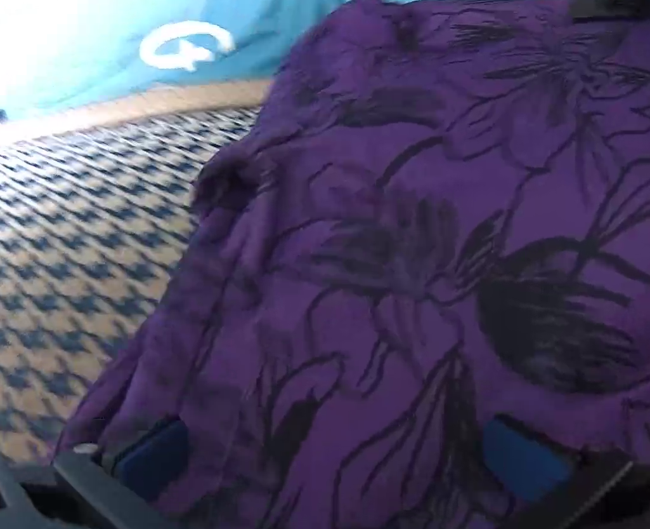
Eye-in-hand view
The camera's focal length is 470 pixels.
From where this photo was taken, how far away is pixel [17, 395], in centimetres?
17.5
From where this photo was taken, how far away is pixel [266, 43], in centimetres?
34.1
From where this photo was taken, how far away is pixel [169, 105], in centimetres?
33.9
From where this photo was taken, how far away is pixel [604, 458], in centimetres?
7.6
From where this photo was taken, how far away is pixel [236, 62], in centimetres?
34.8
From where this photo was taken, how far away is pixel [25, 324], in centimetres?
20.2
